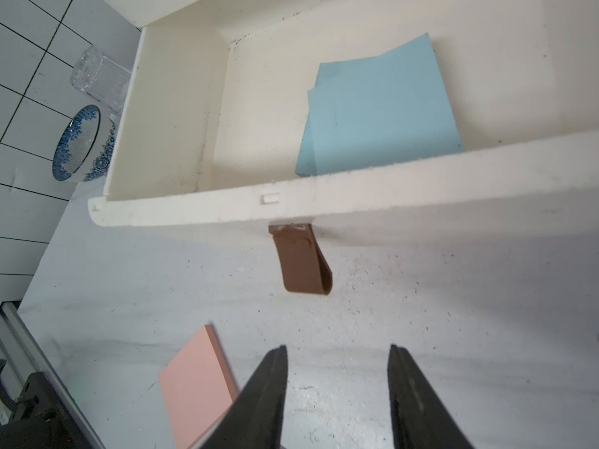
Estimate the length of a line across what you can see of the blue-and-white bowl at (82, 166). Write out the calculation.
True size ≈ 11.8 cm
Edges: (76, 181), (95, 105)
Size in the image = √((95 - 76)² + (181 - 105)²) = 78 px
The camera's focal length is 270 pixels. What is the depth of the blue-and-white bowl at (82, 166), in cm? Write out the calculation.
Depth = focal length · true size / size in the image = 270 · 11.8 / 78 = 40.8 cm
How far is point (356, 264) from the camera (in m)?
0.236
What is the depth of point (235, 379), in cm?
25.4
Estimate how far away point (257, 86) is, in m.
0.199
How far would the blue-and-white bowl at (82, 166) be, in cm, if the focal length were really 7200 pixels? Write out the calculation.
Depth = focal length · true size / size in the image = 7200 · 11.8 / 78 = 1089.2 cm
